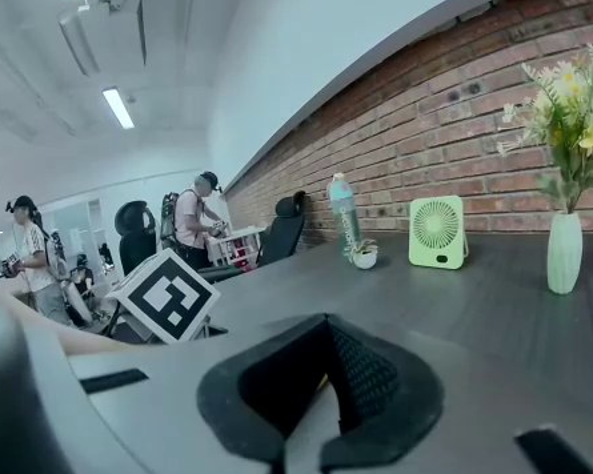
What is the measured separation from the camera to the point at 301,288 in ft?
1.683

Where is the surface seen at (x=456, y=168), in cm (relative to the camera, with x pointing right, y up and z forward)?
(50.3, 21.4, 48.9)

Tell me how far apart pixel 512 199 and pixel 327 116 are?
92.5 cm

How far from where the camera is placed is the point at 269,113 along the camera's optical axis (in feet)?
3.995

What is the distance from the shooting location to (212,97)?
2870 millimetres

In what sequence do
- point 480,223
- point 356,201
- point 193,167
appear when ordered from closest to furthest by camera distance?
1. point 480,223
2. point 356,201
3. point 193,167

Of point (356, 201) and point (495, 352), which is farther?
point (356, 201)

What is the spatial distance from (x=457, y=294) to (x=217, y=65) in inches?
137.75

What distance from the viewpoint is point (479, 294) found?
0.825 feet

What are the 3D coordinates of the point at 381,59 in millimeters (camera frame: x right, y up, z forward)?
(287, 650, 524)

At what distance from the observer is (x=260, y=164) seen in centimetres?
200.6

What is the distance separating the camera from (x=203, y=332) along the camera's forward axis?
17.2 cm

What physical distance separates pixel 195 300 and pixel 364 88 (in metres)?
0.940

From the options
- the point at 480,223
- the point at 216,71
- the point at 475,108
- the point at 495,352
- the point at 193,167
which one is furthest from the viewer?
the point at 193,167

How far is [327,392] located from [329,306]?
192 millimetres

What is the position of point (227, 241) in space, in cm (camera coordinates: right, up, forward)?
(-74.4, -5.5, 215.3)

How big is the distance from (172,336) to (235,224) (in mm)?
4292

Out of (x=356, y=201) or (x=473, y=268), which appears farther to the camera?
(x=356, y=201)

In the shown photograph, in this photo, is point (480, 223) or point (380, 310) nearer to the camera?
point (380, 310)

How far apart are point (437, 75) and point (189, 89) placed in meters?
3.767

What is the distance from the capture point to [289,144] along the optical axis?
137.6cm

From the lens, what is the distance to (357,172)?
88.8 centimetres

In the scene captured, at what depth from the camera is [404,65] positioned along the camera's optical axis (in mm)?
504
